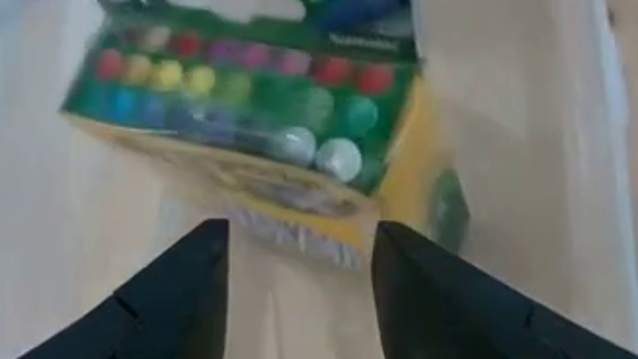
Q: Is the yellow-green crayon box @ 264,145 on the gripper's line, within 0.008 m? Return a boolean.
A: False
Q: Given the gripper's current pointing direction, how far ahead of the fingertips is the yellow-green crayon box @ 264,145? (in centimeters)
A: 0.6 cm
